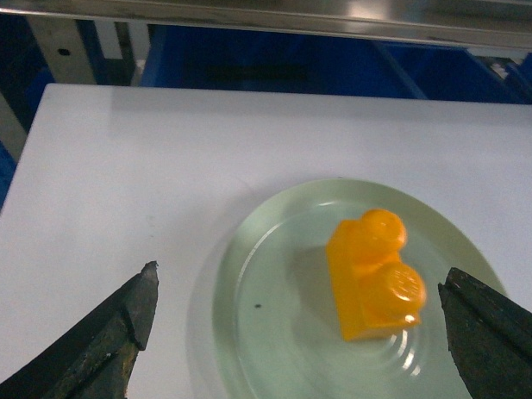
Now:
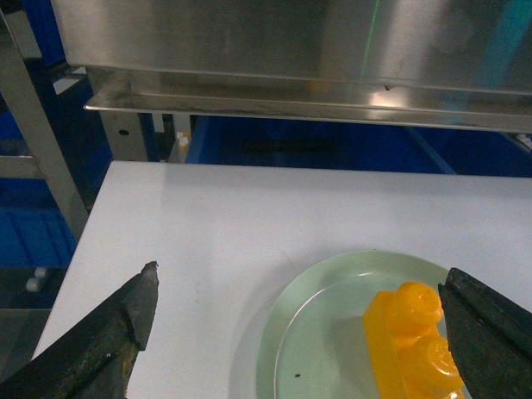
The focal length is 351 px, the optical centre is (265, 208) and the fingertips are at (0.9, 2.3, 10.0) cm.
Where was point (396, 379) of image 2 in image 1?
[355, 305]
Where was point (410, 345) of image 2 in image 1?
[371, 272]
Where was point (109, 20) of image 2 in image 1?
out of view
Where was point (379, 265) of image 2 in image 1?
[344, 194]
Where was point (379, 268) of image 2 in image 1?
[344, 197]
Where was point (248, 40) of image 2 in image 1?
out of view
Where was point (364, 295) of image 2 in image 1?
[327, 224]
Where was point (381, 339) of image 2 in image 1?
[343, 267]
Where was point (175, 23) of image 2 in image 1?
out of view
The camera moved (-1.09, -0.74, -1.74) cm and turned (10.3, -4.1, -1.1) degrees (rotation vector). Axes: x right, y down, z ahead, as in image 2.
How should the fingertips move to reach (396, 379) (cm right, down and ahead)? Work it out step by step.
Match in image 1: (355, 305)
Lens distortion: small
With the camera's turn undone = (355, 305) rotated by (-10.3, 4.1, 1.1) degrees = (387, 383)
Disparity in x = 387 - 396 = -9 px, too small to triangulate
Depth ≈ 17.9 cm
Right of the camera ≈ 6.7 cm
Down from the camera ≈ 8.9 cm
Offset = (right, down, depth) - fingertips = (6.7, 8.9, 17.9) - (0.9, 2.3, 10.0) = (5.8, 6.6, 7.9) cm
Would the fingertips close on that exact spot? no
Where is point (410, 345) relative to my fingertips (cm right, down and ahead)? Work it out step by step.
Match in image 1: (371, 272)
Lens distortion: small
With the camera's turn undone = (371, 272) rotated by (-10.3, 4.1, 1.1) degrees = (404, 345)
Disparity in x = 404 - 410 = -6 px, too small to triangulate
Depth ≈ 18.0 cm
Right of the camera = (x - centre x) × depth / focal length = (410 - 265) × 18.0 / 351 = 7.4 cm
Down from the camera = (y - centre y) × depth / focal length = (345 - 208) × 18.0 / 351 = 7.0 cm
Offset = (right, down, depth) - fingertips = (7.4, 7.0, 18.0) - (0.9, 2.3, 10.0) = (6.5, 4.7, 8.0) cm
Would the fingertips close on that exact spot? no
